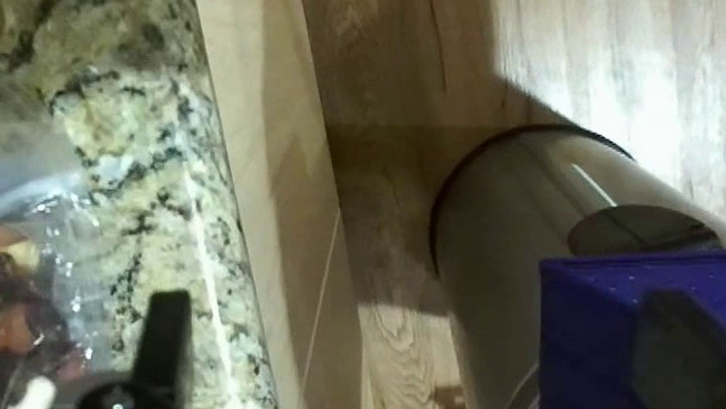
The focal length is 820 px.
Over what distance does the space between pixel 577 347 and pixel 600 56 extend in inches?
29.47

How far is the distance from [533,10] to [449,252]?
0.355 m

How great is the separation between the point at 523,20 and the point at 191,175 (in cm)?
92.3

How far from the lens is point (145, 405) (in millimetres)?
112

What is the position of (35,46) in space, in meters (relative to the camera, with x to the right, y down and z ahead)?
(-0.110, -0.053, 0.268)

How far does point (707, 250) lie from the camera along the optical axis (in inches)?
19.49

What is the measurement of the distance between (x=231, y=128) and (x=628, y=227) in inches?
10.86

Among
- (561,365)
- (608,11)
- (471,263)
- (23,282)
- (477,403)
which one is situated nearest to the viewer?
(23,282)

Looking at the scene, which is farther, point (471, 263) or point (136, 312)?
point (471, 263)

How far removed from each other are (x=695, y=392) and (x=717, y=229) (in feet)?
1.409

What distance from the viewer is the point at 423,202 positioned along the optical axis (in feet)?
3.913

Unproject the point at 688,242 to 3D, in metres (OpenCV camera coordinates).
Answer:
(0.192, 0.023, 0.518)

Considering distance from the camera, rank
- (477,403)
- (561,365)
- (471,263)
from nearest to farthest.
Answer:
(561,365) → (477,403) → (471,263)

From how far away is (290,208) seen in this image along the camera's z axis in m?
0.663

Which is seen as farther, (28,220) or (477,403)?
(477,403)

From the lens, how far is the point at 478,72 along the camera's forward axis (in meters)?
1.149

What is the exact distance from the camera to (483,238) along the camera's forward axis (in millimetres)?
889

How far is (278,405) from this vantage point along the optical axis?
31.2cm

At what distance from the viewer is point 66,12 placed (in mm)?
265

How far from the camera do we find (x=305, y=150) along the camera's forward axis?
2.703ft

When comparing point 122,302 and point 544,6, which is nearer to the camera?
point 122,302

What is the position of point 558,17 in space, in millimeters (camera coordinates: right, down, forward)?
(251, -243, 1128)
